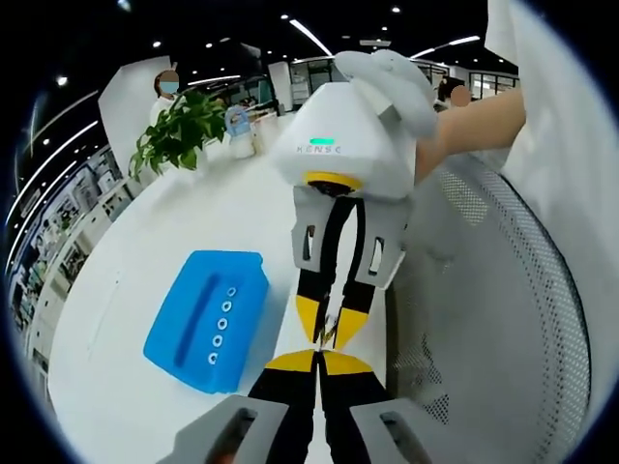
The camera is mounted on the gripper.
Query: Of pixel x=376, y=162 and pixel x=368, y=362, which sits deeper in the scene? Format: JSON
Result: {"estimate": "pixel x=368, y=362"}
Query: For this image, is the camera closer to pixel x=360, y=80 or not, when compared with pixel x=399, y=298? Format: JSON
Result: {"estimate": true}
Query: Give the depth of pixel x=300, y=264 relative to the camera. Give it in mm. Format: JSON
Result: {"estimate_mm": 154}
Query: What distance separates pixel x=292, y=91 from the camera in mm? Format: JSON
Result: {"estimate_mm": 4311}
